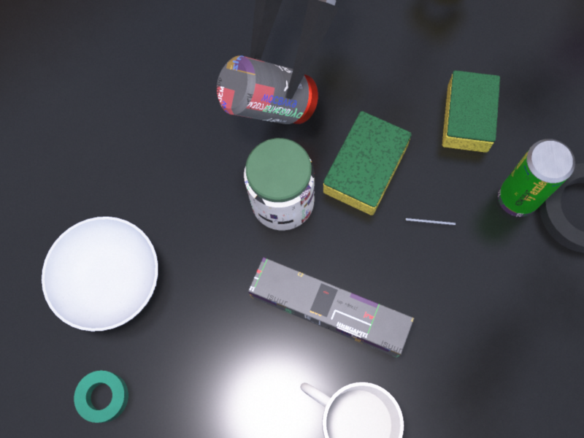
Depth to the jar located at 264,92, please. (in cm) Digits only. 74.1
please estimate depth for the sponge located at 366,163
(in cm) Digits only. 86.0
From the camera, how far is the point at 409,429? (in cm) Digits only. 80.0
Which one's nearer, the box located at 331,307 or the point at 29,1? box located at 331,307
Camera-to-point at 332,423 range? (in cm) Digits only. 80.1
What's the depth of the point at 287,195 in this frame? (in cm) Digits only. 76.4
